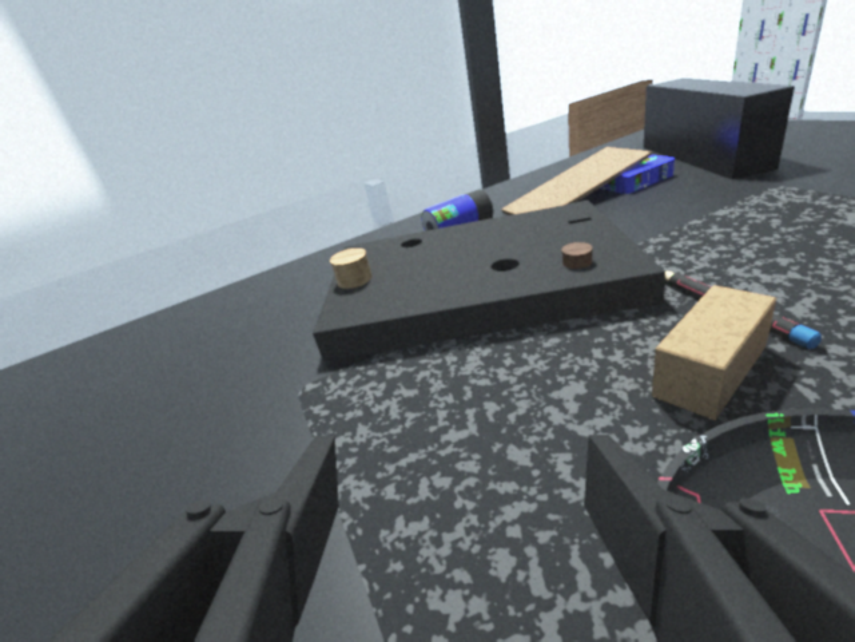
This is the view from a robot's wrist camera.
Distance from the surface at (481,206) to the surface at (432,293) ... 16.2 cm
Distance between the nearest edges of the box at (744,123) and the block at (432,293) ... 15.2 cm
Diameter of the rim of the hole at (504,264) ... 2.0 cm
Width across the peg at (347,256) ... 2.6 cm
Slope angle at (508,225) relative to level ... 0°
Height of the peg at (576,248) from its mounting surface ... 1.0 cm
